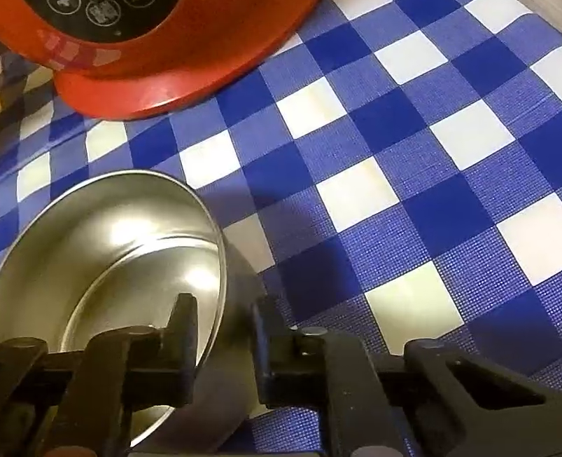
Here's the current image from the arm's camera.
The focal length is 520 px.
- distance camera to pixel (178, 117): 27.5 cm.
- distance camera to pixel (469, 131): 20.8 cm.
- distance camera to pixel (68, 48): 23.1 cm.
